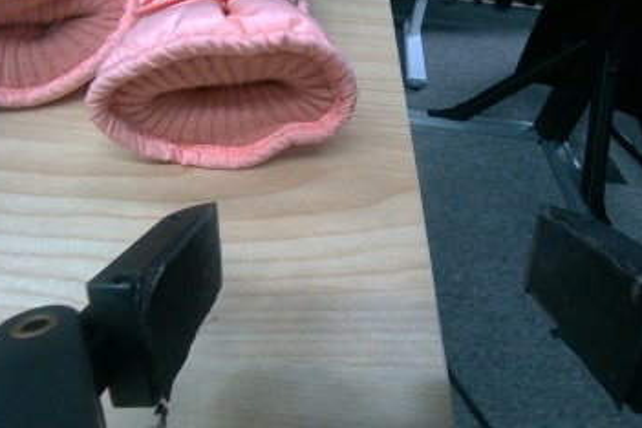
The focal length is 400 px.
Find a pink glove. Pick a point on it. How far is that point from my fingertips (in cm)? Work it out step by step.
Where the fingertips would meet: at (365, 231), depth ≈ 11.2 cm
Pink glove: at (222, 85), depth ≈ 15.7 cm
Forward = object depth - fingertip depth = 15.7 - 11.2 = 4.5 cm
Right of the fingertips ≈ -5.3 cm
Down from the fingertips ≈ -5.5 cm
Total distance = √(forward² + right² + down²) = √(4.5² + (-5.3)² + (-5.5)²) = 8.9 cm
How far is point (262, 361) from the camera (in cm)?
11.7
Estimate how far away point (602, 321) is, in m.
0.072
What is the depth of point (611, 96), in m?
1.006
